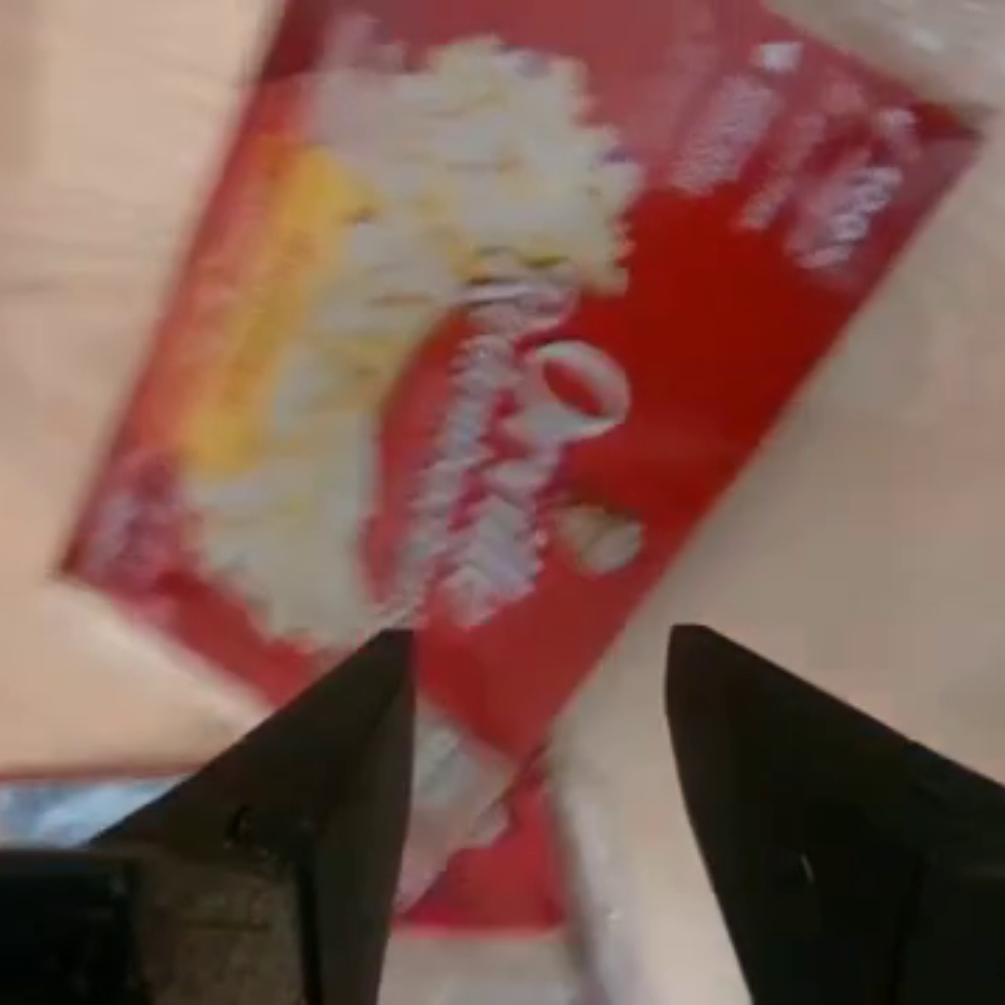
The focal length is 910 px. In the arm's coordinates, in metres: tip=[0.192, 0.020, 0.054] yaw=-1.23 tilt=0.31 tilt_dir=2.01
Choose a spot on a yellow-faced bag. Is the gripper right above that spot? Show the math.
Yellow-faced bag: pixel (503, 420)
Where the gripper would land: (602, 510)
Gap right in the picture: about -0.018 m
Gap up in the picture: about 0.015 m
Picture right, in the arm's axes = (cos(yaw), sin(yaw)) = (cos(-1.23), sin(-1.23)) = (0.334, -0.942)
Picture up, in the arm's axes = (-sin(yaw), cos(yaw)) = (0.942, 0.334)
Move = gap right * picture right + gap up * picture up = -0.018 * (0.334, -0.942) + 0.015 * (0.942, 0.334) = (0.008, 0.022) m
Target = tip + move = (0.192, 0.020) + (0.008, 0.022) = (0.200, 0.042) m
Distance to move = sqrt(0.008^2 + 0.022^2) = 0.023 m
Lined up (within 0.02 m)? 0.023 >= 0.02, so no
